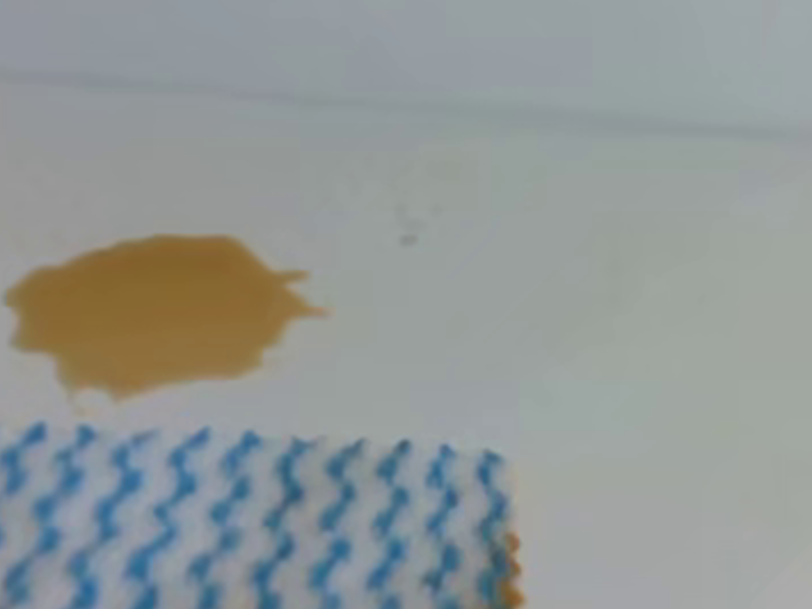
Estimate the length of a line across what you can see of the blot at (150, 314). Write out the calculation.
Physical size: about 8.8 cm
Edge pixels: (11, 340), (297, 287)
Apparent size = sqrt((297 - 11)^2 + (340 - 287)^2) = 291 px
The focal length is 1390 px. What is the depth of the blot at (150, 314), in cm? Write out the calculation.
Distance = focal length * physical size / apparent size = 1390 * 8.8 / 291 = 42.0 cm
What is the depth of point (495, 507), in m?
0.378
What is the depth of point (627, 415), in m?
0.424
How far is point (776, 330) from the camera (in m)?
0.472
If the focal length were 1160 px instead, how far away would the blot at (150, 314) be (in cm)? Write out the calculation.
Distance = focal length * physical size / apparent size = 1160 * 8.8 / 291 = 35.1 cm
